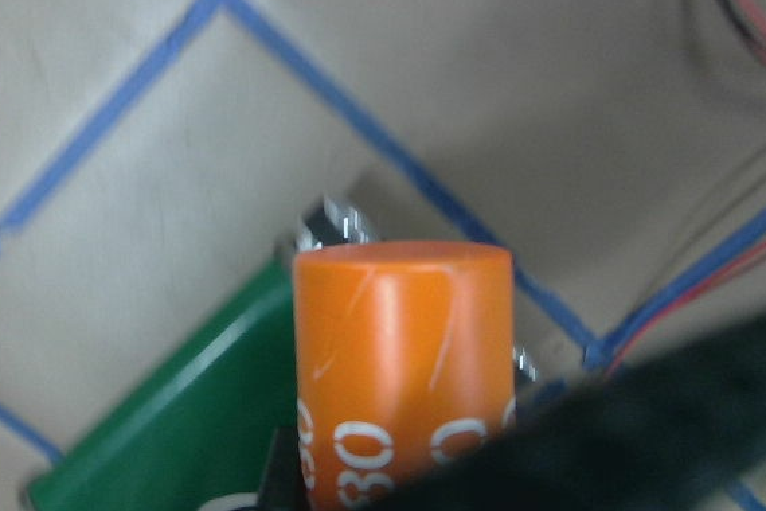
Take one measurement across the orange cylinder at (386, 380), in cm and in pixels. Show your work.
Real size ≈ 4.3 cm
Edges: (298, 383), (512, 376)
Size in pixels = √((512 - 298)² + (383 - 376)²) = 214 px
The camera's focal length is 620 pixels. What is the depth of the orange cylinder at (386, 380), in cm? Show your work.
Depth = focal length × real size / size in pixels = 620 × 4.3 / 214 = 12.5 cm
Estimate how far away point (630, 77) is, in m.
0.260
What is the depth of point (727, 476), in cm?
15.4
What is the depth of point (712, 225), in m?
0.279
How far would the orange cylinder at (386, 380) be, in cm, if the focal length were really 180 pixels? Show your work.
Depth = focal length × real size / size in pixels = 180 × 4.3 / 214 = 3.6 cm
